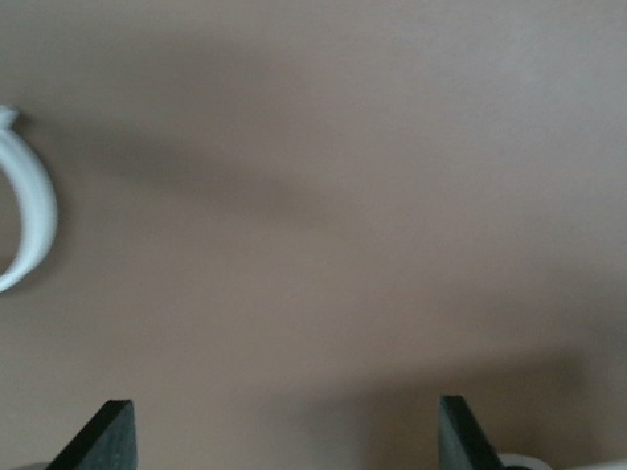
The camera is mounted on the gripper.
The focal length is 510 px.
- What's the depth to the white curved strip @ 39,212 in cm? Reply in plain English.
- Estimated at 40.9 cm.
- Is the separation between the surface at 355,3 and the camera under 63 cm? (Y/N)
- Y
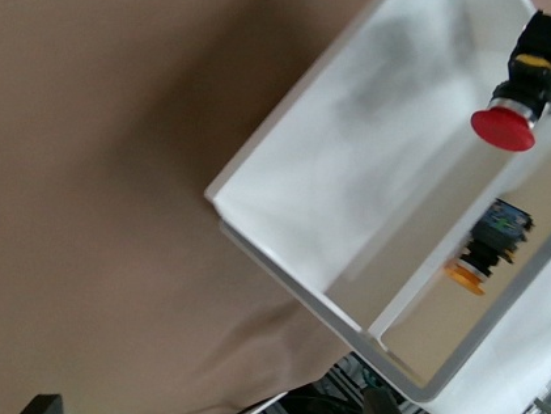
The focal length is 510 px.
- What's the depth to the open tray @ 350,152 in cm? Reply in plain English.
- Estimated at 42.5 cm.
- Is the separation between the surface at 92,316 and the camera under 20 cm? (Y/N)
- N
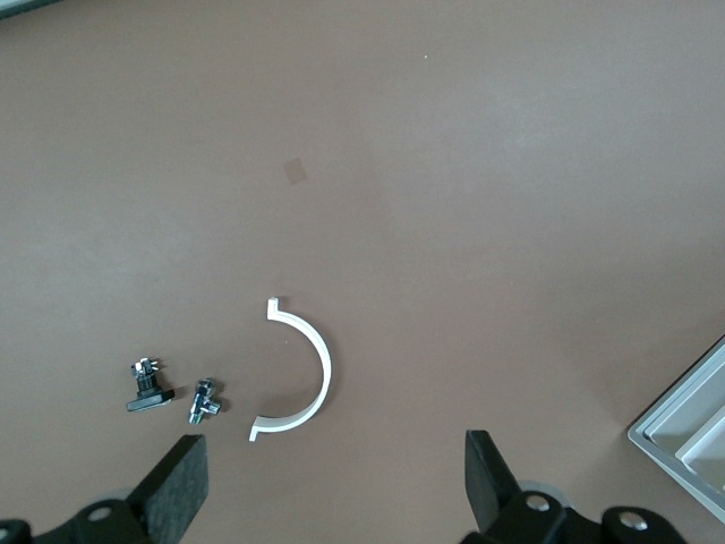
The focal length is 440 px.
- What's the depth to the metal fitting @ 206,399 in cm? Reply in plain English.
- Estimated at 58.4 cm.
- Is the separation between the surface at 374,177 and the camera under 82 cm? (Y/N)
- Y
